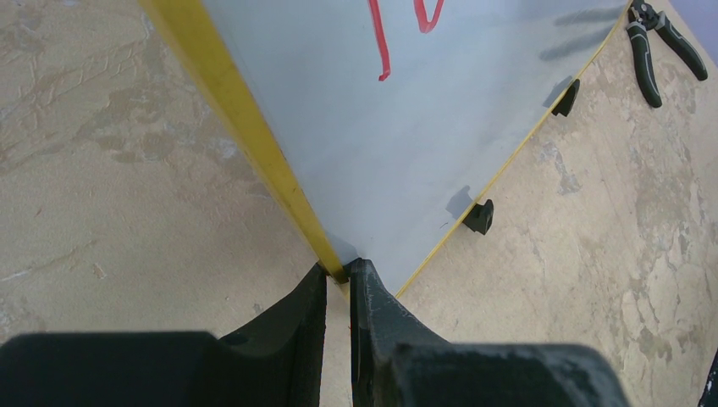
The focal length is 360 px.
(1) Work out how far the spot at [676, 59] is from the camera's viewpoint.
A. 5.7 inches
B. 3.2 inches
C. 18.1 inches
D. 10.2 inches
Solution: C
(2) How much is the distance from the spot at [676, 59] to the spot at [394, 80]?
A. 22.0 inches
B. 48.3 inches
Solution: A
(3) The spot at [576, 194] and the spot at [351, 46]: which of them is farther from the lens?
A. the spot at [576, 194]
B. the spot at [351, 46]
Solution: A
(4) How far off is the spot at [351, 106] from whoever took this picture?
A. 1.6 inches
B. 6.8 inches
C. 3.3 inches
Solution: C
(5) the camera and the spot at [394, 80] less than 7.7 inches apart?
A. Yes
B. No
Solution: A
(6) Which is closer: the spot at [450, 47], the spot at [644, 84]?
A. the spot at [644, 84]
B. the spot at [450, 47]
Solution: B
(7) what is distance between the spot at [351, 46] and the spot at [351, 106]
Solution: 0.6 inches
